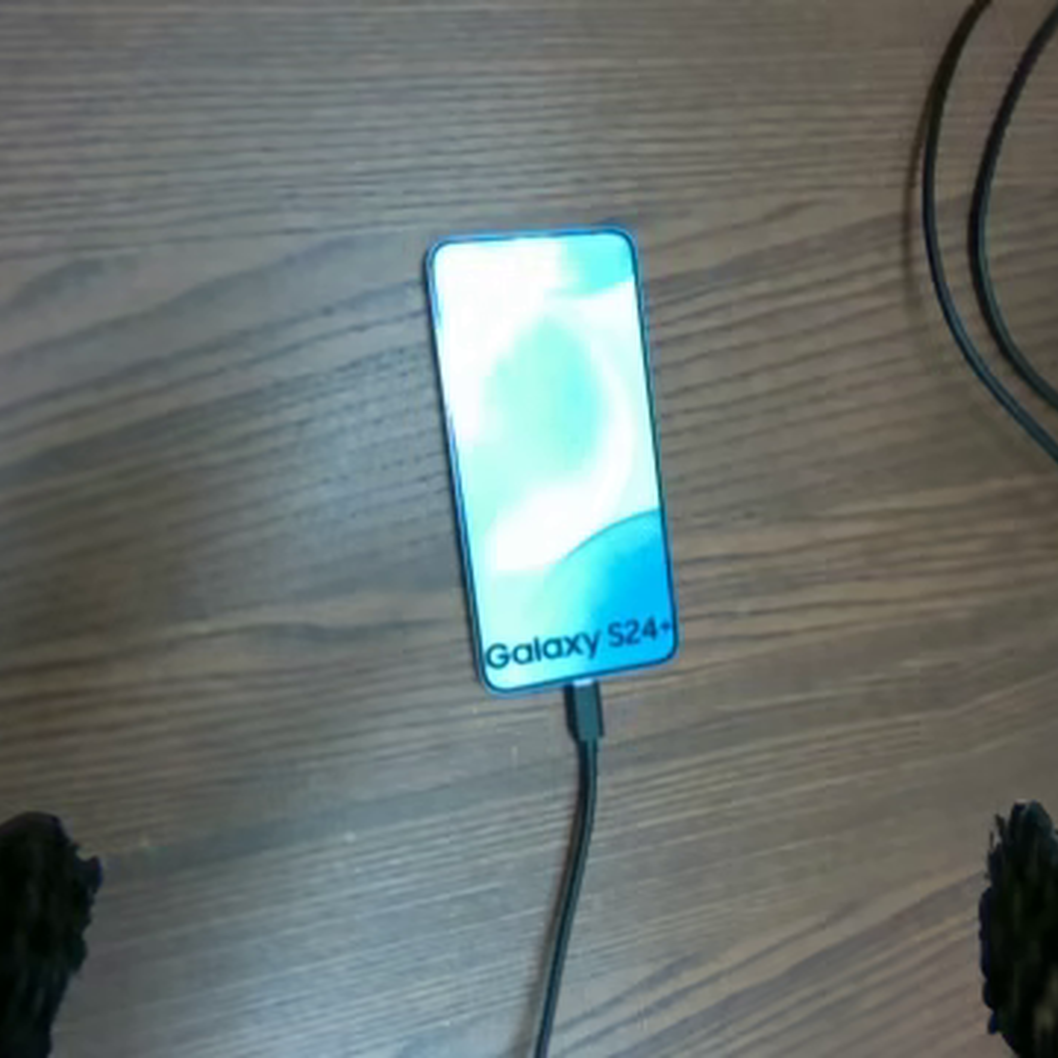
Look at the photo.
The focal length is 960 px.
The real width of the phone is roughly 7 centimetres.
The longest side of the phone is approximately 16 centimetres.
